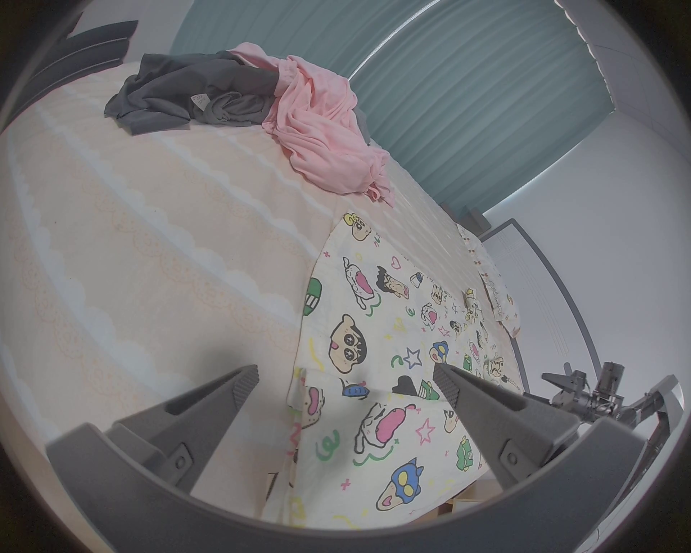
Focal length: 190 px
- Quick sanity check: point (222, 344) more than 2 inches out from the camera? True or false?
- true
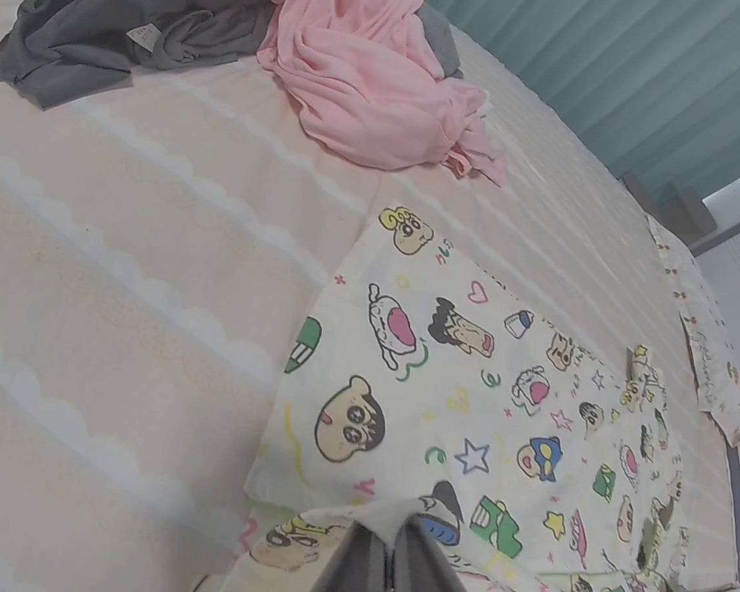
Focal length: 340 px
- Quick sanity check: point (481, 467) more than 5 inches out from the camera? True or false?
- true
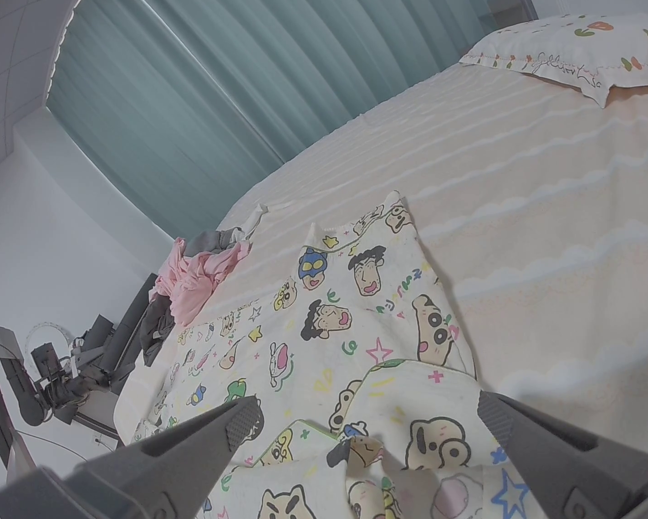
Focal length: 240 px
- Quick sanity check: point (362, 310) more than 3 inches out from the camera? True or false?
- true
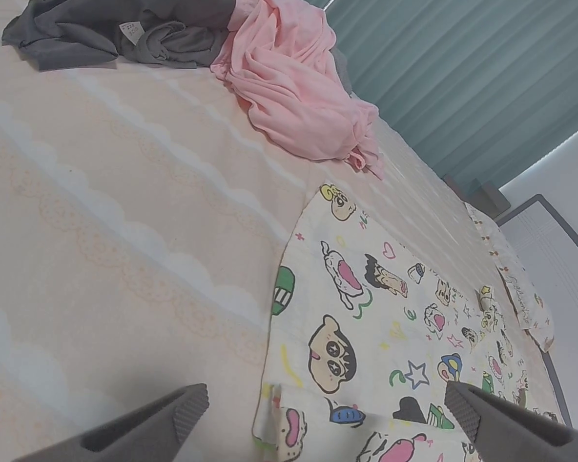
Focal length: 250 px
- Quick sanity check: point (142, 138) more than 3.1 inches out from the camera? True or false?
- true
